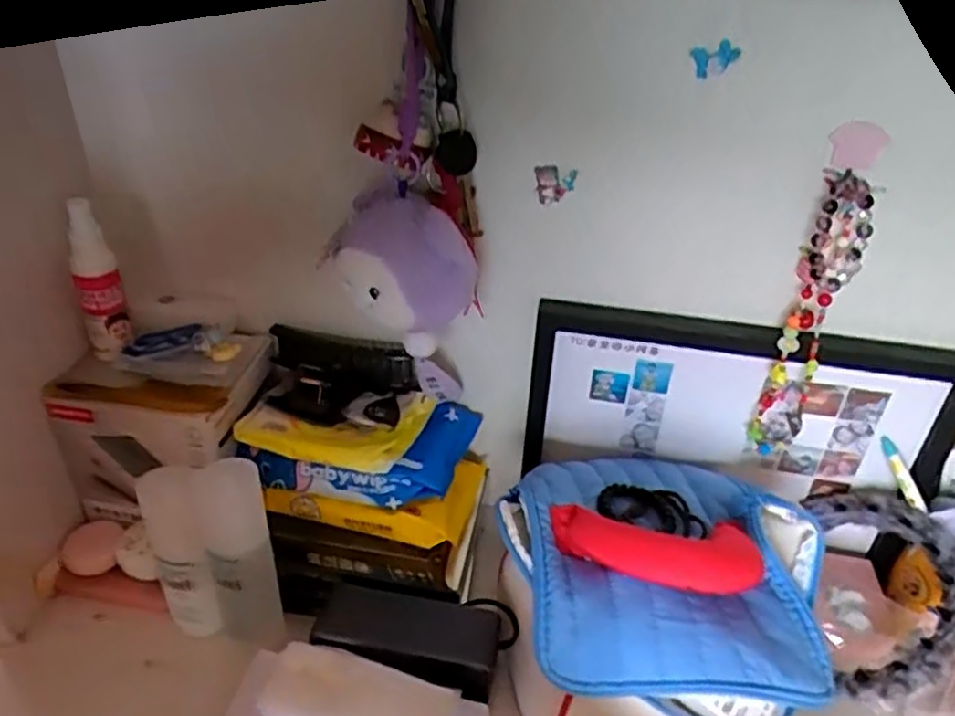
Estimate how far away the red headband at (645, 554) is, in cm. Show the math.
Edge pixels: (553, 540), (763, 563)
Real span ~ 13.8 cm
Apparent span = sqrt((763 - 553)**2 + (563 - 540)**2) = 211 px
Focal length ~ 730 px
Distance = focal length * real span / apparent span = 730 * 13.8 / 211 = 47.7 cm
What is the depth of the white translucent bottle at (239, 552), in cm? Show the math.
Edge pixels: (224, 458), (258, 644)
Real span ~ 13.3 cm
Apparent span = sqrt((258 - 224)**2 + (644 - 458)**2) = 189 px
Distance = focal length * real span / apparent span = 730 * 13.3 / 189 = 51.4 cm
